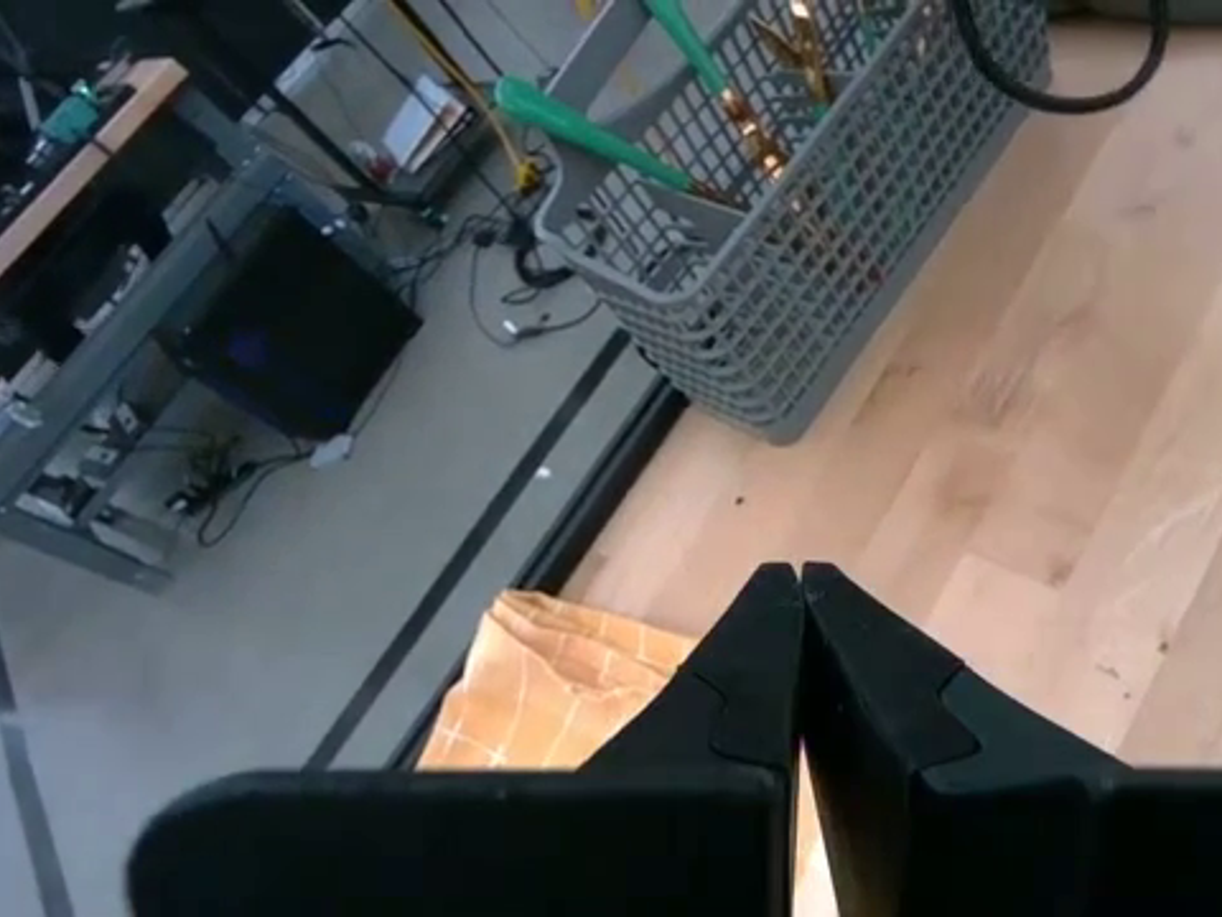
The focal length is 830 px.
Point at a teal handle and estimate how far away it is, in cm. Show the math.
Pixel: (530, 105)
Endpoints: (495, 87), (690, 185)
Span in pixels = √((690 - 495)² + (185 - 87)²) = 218 px
Physical span ≈ 10.3 cm
Depth = focal length · physical span / span in pixels = 830 · 10.3 / 218 = 39.2 cm
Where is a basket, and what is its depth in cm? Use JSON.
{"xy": [749, 294], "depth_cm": 39.8}
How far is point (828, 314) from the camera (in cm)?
44.7
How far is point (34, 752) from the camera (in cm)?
220.2
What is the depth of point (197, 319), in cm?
197.1
